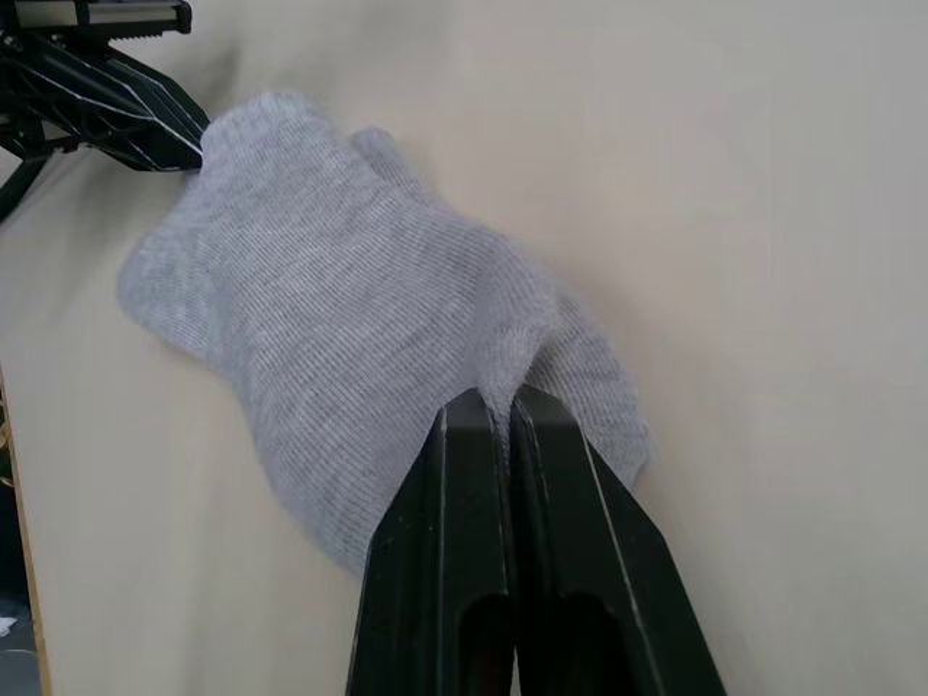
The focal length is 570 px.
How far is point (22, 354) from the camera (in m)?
0.243
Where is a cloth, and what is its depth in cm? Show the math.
Position in the image: (350, 303)
Edge pixels: (255, 442), (504, 236)
Span in pixels = sqrt((504 - 255)^2 + (442 - 236)^2) = 323 px
Real span ≈ 7.1 cm
Depth = focal length * real span / span in pixels = 570 * 7.1 / 323 = 12.5 cm
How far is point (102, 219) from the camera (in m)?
0.269
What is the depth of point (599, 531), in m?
0.062
